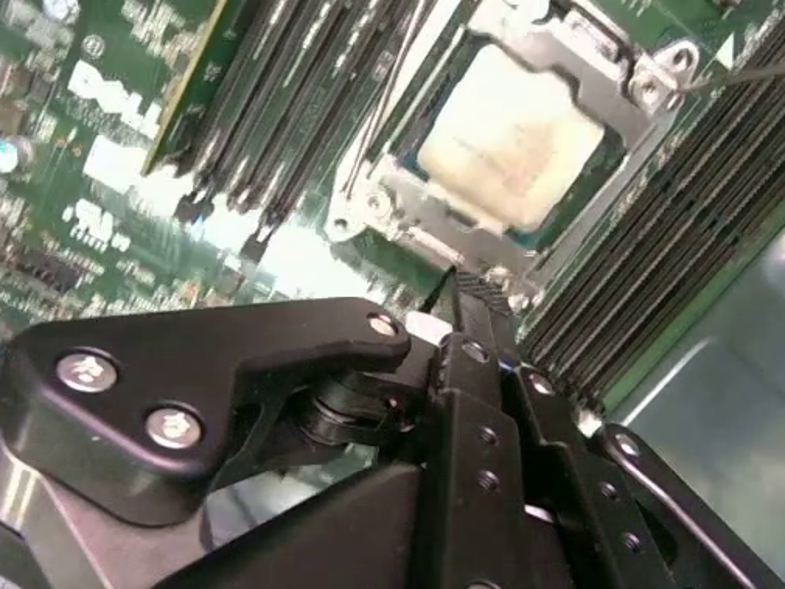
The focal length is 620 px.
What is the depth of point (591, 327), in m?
0.211
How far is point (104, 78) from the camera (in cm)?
17.3
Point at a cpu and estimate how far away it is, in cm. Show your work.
Pixel: (529, 129)
Endpoints: (468, 204), (554, 75)
Apparent size = √((554 - 468)² + (204 - 75)²) = 155 px
True size ≈ 4.3 cm
Distance = focal length · true size / apparent size = 620 · 4.3 / 155 = 17.2 cm
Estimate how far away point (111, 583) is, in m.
0.063
